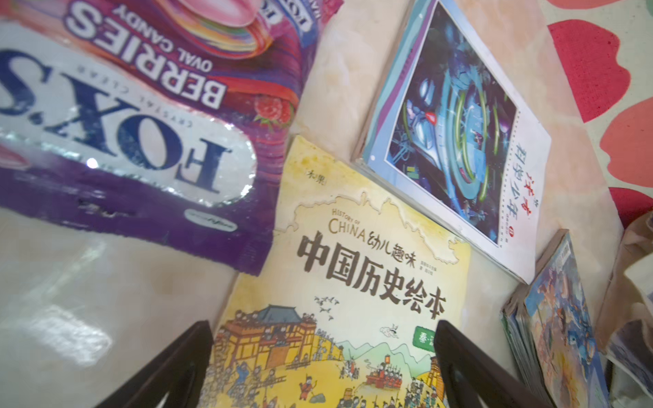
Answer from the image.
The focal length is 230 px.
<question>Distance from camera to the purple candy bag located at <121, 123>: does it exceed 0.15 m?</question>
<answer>No</answer>
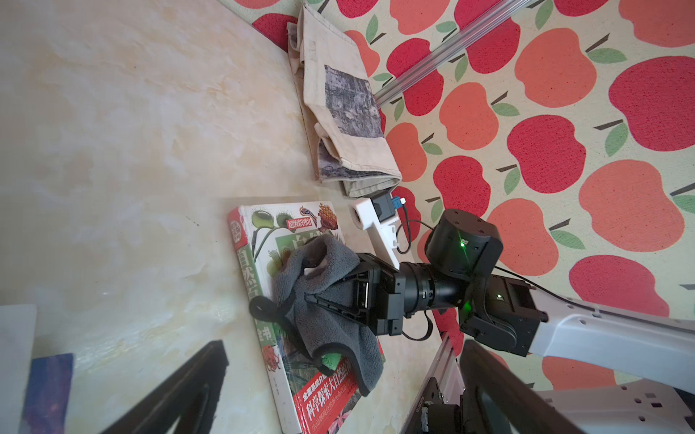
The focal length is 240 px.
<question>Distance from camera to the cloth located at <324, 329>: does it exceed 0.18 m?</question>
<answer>Yes</answer>
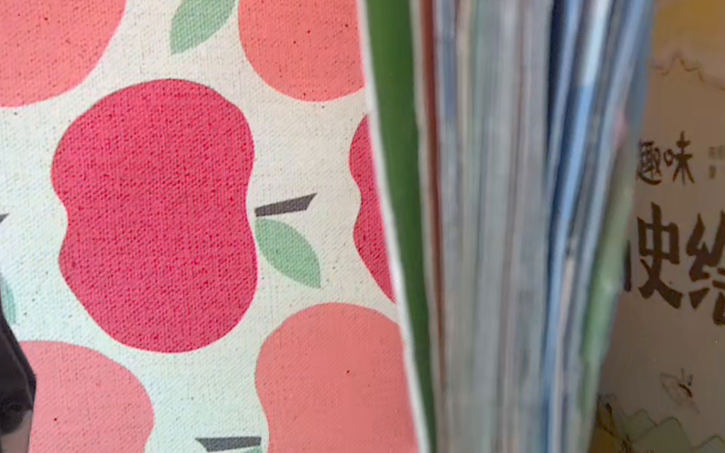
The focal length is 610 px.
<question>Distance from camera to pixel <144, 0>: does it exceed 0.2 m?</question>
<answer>Yes</answer>
